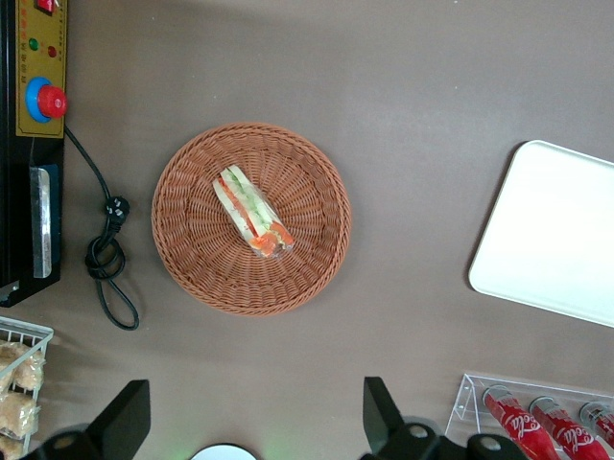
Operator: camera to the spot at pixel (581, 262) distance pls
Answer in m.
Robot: 0.626
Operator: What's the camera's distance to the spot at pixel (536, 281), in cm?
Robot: 62.9
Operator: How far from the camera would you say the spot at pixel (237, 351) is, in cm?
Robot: 64.0
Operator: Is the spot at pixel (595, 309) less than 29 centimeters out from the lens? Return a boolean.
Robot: false
